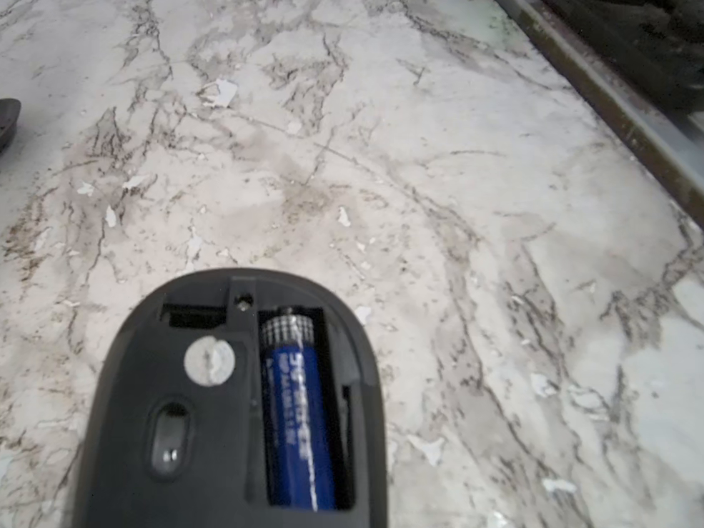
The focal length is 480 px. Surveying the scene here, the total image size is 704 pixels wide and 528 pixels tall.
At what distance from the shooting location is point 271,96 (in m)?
0.23

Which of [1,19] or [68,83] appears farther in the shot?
[1,19]

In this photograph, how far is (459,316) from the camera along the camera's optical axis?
14.8 cm

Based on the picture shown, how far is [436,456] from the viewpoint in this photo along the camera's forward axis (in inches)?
4.71

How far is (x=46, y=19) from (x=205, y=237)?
9.25 inches

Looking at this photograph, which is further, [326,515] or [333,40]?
[333,40]

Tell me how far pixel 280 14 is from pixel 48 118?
145 mm

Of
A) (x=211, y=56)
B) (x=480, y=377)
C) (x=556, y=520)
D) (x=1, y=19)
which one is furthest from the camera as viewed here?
(x=1, y=19)

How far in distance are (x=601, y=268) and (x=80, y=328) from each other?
0.520ft

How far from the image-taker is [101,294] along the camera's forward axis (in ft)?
0.47

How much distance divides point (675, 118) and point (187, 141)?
0.619 ft

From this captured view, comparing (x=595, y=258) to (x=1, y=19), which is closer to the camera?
(x=595, y=258)

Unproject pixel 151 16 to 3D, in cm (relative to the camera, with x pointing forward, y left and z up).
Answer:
(28.5, 12.5, 14.5)

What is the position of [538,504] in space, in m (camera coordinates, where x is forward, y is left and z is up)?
(0.115, -0.039, -0.050)

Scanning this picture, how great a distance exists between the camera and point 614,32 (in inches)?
9.45

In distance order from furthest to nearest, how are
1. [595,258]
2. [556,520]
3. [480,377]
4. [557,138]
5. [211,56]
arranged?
[211,56] > [557,138] > [595,258] > [480,377] > [556,520]

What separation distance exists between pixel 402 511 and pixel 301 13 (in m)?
0.26

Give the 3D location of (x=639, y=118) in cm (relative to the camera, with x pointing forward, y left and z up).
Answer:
(21.3, -10.4, 5.1)

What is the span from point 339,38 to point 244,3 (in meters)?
0.08

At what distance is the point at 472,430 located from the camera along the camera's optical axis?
125mm

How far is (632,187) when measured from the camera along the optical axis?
0.19 metres

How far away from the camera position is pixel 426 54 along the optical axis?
0.25 m

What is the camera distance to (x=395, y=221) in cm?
17.3
